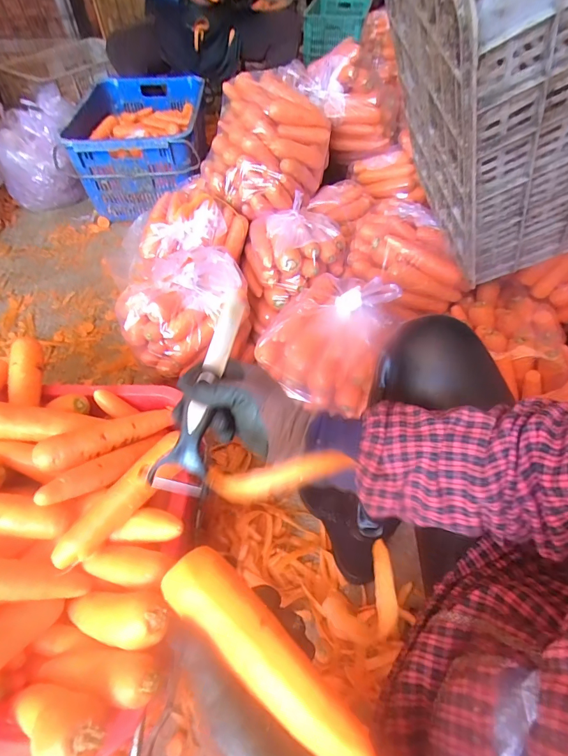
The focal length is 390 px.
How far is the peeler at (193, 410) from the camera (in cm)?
40.4
